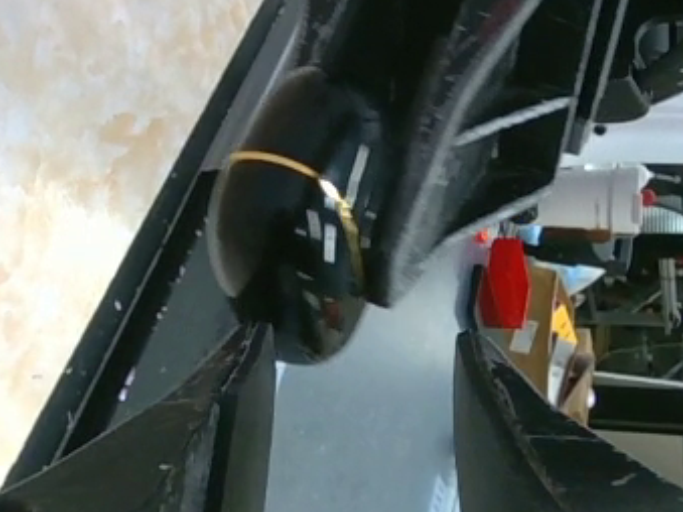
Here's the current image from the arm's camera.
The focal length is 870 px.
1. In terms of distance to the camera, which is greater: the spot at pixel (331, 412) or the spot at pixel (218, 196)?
the spot at pixel (331, 412)
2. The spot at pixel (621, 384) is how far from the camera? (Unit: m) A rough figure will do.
approx. 4.67 metres
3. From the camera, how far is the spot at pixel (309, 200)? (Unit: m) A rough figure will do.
approx. 0.14 metres
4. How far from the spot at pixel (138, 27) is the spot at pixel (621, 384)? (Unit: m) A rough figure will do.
approx. 4.61 metres
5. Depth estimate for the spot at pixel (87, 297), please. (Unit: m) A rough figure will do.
approx. 0.39 metres
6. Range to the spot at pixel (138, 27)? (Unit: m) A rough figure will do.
approx. 0.42 metres
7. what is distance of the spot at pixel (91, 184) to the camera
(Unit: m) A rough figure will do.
approx. 0.39 metres
